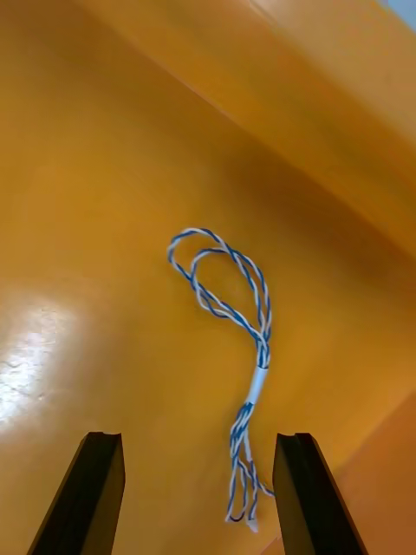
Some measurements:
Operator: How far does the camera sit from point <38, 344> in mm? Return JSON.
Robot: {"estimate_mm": 150}
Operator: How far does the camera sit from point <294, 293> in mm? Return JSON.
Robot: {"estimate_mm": 148}
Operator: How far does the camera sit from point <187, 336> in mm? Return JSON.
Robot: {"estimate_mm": 152}
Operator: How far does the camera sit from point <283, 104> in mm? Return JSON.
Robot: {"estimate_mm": 126}
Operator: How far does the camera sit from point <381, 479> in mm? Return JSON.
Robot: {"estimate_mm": 158}
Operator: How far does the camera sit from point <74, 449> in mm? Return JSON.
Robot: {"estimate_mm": 167}
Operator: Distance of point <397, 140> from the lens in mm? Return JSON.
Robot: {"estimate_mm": 130}
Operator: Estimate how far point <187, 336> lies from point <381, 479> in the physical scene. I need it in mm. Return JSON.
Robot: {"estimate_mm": 113}
